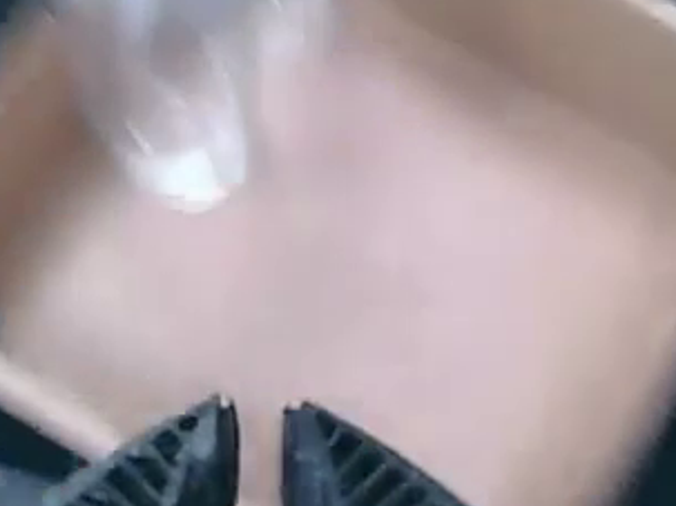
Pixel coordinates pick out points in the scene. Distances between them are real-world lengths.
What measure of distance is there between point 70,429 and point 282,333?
0.216 ft

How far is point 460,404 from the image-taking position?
0.802 ft

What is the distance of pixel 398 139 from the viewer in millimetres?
256

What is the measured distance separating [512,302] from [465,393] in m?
0.026

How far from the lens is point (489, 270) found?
0.828ft

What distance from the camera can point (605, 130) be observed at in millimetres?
259

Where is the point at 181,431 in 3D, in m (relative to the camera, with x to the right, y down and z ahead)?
(-0.019, 0.022, 0.122)

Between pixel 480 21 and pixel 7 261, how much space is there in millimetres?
129

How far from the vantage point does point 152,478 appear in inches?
4.51

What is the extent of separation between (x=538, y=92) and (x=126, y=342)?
12.1 cm

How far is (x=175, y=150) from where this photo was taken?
9.69 inches

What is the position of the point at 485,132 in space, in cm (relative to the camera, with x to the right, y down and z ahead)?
(3.7, -3.1, 25.8)

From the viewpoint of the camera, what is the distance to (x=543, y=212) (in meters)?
0.256

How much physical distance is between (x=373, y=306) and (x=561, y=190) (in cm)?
5.7

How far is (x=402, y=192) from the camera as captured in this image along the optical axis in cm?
25.4

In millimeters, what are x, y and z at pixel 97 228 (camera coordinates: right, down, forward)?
(-59, -6, 244)

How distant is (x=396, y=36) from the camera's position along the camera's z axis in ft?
0.855

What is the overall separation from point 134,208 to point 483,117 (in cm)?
9.1
